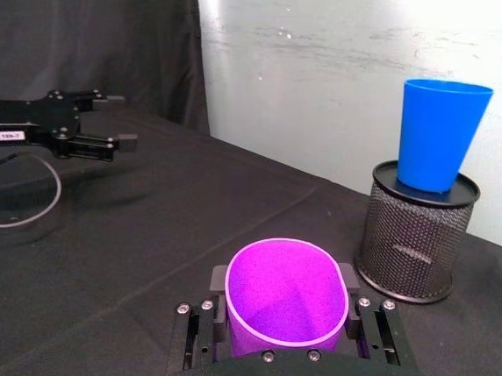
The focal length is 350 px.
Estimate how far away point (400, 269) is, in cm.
28.7
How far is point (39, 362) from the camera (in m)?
0.23
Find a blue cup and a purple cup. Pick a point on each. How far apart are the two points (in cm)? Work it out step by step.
Blue cup: pixel (443, 110), depth ≈ 24.4 cm
Purple cup: pixel (287, 297), depth ≈ 16.6 cm
Offset in the image plane ≈ 15.7 cm
Depth offset = 24.4 − 16.6 = 7.8 cm
Straight-line distance = √(offset in the image plane² + depth offset²) = √(15.7² + 7.8²) = 17.5 cm
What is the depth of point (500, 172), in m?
0.61
